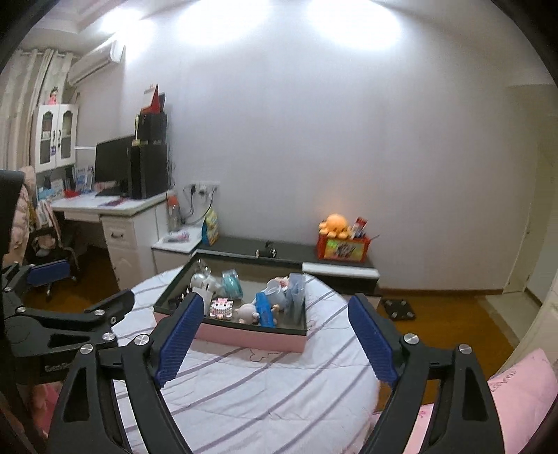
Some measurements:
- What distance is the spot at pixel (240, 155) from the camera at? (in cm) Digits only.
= 135.8
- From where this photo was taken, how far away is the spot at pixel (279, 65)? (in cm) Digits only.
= 109.1
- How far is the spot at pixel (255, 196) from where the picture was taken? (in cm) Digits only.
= 145.3
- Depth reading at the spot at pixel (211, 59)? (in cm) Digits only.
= 109.1
